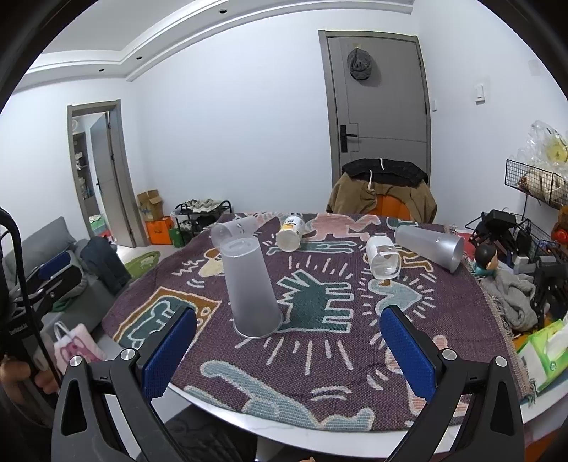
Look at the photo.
Of the spot at (330,396) and the spot at (258,155), which is a longer way from the camera? Return JSON.
Answer:
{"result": "spot at (258,155)"}
I need to know which of the spot at (291,360) and the spot at (354,158) is farther from the camera. Return JSON.
Answer:
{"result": "spot at (354,158)"}
In three-dimensional space, how far apart are the spot at (212,114) and the spot at (118,165) (feet)? Return JSON.
Answer:
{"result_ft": 5.0}
Say how far the spot at (354,158) is from the spot at (330,396). Use feet. Return JSON.
Answer:
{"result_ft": 5.9}
